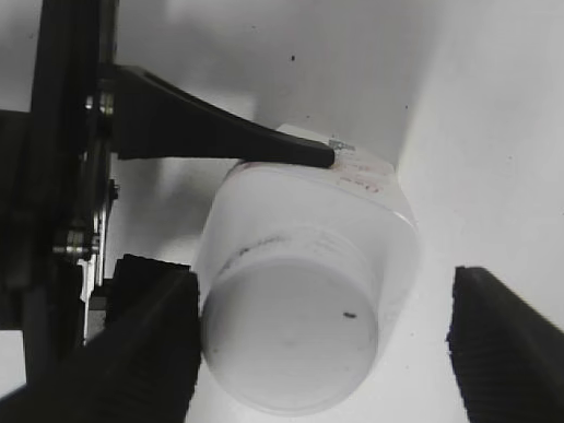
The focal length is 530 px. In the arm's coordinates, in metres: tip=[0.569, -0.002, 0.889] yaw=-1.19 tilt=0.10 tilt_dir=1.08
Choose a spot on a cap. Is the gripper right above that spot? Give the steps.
Cap: pixel (290, 335)
Going straight down, the gripper lands at: (328, 309)
Gap right in the picture ~ -0.008 m
Gap up in the picture ~ -0.004 m
Picture right, in the arm's axes = (cos(yaw), sin(yaw)) = (cos(-1.19), sin(-1.19)) = (0.372, -0.928)
Picture up, in the arm's axes = (-sin(yaw), cos(yaw)) = (0.928, 0.372)
Move = gap right * picture right + gap up * picture up = -0.008 * (0.372, -0.928) + (-0.004) * (0.928, 0.372) = (-0.007, 0.006) m
Goal = tip + move = (0.569, -0.002) + (-0.007, 0.006) = (0.562, 0.004) m
Distance to move = sqrt((-0.007)**2 + 0.006**2) = 0.009 m
Lined up (within 0.02 m)? 0.009 < 0.02, so yes
